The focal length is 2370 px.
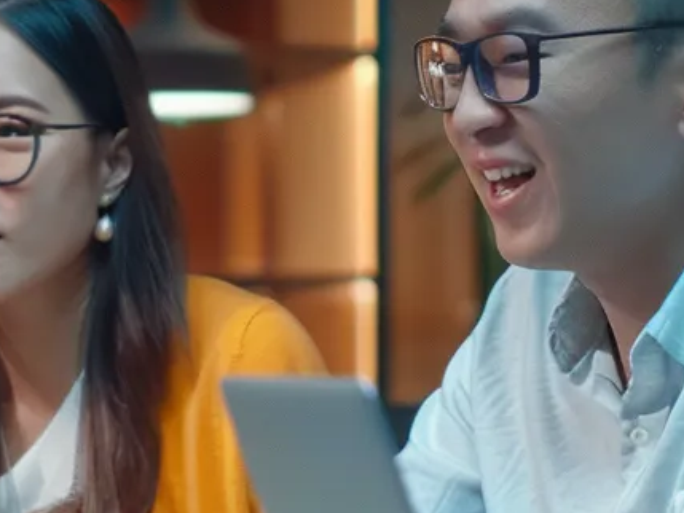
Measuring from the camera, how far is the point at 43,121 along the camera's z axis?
2.38m

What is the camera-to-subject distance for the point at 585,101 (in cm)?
206

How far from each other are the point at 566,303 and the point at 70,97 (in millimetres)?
561

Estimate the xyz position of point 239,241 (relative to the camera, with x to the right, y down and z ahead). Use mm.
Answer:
(-244, -36, 5628)

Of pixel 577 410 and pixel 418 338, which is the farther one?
pixel 418 338

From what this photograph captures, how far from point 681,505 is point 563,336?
1.04 ft

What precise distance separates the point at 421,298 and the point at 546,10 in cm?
334

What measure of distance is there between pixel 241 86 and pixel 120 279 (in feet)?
10.2

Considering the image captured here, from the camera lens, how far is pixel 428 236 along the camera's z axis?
5.37 meters

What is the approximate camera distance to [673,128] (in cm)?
209

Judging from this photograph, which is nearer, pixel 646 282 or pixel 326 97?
pixel 646 282

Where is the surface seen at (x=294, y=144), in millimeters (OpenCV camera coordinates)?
(-114, -262, 5545)

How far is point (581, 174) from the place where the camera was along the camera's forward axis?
206 centimetres

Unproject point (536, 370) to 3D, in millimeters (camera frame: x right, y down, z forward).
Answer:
(176, 104, 2184)

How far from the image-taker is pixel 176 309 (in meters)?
2.41

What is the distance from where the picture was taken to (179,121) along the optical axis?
5.53 meters

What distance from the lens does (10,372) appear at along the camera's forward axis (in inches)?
94.7

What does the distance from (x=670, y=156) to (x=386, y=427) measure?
901mm

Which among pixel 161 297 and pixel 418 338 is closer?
pixel 161 297

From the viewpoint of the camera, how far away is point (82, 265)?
246 centimetres

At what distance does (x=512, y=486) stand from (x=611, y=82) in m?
0.38
